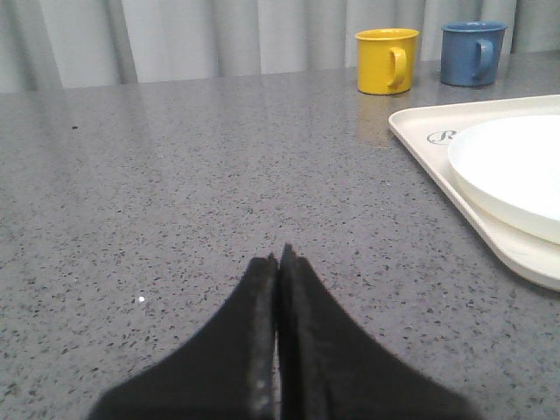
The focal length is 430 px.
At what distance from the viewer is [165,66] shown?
2.263ft

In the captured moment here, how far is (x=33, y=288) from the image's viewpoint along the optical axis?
0.789 feet

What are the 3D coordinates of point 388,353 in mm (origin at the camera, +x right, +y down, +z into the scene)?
(18, 28, 73)

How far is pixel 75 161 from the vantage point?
412 millimetres

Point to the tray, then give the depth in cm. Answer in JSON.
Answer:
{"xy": [420, 139], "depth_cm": 39.5}

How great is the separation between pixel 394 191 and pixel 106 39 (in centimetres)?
56.0

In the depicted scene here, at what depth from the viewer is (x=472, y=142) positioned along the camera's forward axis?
34.5 centimetres

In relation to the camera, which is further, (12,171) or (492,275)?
(12,171)

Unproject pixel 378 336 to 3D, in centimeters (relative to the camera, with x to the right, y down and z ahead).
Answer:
(4.3, 6.5, 19.2)

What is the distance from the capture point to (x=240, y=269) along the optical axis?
242 millimetres

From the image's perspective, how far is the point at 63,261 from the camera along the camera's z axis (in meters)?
0.262

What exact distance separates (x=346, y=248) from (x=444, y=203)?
8.6 cm

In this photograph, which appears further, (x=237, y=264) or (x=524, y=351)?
(x=237, y=264)

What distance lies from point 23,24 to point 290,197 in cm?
60.0

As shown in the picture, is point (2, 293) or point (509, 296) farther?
point (2, 293)

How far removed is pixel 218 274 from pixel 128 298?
48 millimetres

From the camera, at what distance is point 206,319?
209mm

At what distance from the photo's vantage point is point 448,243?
25.0cm
